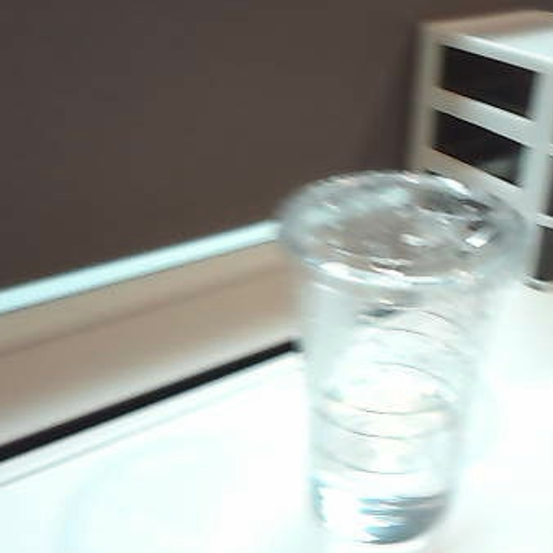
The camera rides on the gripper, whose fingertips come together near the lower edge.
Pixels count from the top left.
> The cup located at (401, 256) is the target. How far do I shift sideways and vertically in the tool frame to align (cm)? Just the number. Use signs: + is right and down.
(2.9, 5.4)
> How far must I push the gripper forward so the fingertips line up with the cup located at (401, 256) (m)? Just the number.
0.161
